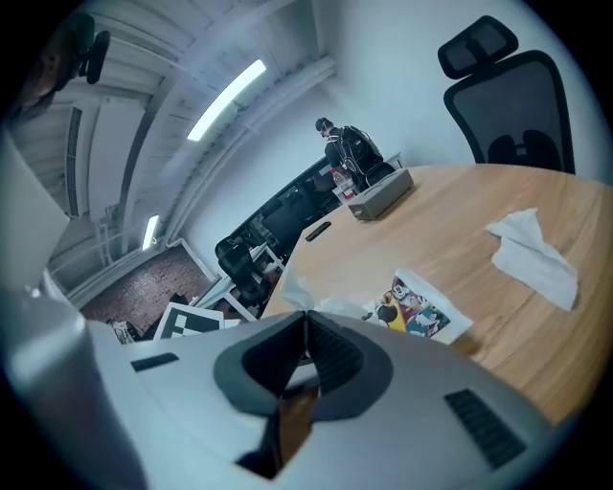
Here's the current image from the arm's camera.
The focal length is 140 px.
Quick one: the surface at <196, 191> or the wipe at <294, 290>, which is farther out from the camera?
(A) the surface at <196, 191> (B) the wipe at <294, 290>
(A) the surface at <196, 191>
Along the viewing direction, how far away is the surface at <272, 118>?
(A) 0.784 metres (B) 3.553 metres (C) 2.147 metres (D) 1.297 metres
(C) 2.147 metres
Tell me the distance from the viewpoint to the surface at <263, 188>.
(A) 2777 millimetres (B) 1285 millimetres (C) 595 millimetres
(A) 2777 millimetres
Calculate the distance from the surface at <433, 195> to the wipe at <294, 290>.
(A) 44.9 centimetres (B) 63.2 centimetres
(A) 44.9 centimetres
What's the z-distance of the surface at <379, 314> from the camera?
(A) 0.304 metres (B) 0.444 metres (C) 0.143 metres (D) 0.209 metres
(C) 0.143 metres
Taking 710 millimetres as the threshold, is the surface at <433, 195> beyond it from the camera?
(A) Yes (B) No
(B) No
